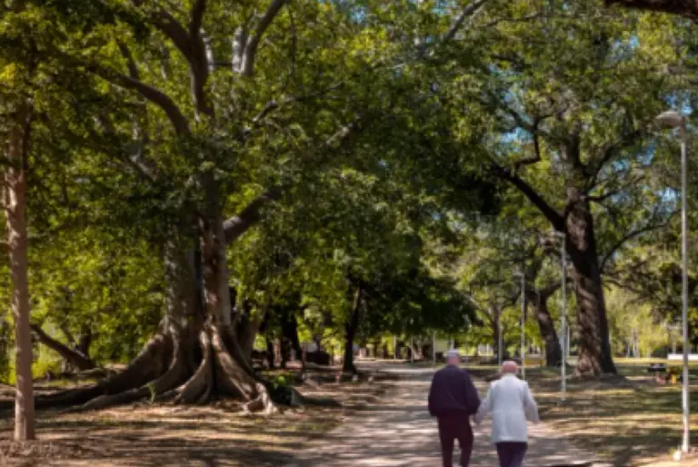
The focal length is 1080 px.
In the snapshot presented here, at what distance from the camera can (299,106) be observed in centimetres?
2582

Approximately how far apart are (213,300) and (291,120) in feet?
17.8

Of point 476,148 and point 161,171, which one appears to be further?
point 476,148

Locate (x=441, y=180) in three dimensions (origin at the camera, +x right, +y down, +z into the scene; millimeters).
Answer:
(2486, -1433, 28935)

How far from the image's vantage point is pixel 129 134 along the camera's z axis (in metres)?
26.8

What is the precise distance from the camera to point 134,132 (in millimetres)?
28144

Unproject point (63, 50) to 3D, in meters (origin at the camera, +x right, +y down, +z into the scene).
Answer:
(-4.49, -2.88, 17.02)

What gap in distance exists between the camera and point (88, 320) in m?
43.9

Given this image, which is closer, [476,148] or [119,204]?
[119,204]

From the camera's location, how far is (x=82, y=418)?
80.7ft

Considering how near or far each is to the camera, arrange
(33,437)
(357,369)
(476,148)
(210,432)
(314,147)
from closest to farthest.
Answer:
(33,437) < (210,432) < (314,147) < (476,148) < (357,369)

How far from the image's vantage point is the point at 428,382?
50972 millimetres

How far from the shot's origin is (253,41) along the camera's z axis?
1076 inches

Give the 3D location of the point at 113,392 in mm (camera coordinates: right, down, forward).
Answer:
(-6101, 4121, 28421)

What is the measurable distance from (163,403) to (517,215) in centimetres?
2261

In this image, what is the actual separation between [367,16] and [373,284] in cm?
2263

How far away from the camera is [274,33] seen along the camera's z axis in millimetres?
30589

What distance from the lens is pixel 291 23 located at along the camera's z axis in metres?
27.4

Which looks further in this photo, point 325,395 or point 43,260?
point 325,395

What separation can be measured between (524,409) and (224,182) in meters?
13.2

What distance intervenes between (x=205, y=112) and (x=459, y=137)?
6679mm

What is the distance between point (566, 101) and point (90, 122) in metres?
21.9

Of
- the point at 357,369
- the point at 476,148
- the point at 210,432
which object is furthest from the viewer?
the point at 357,369
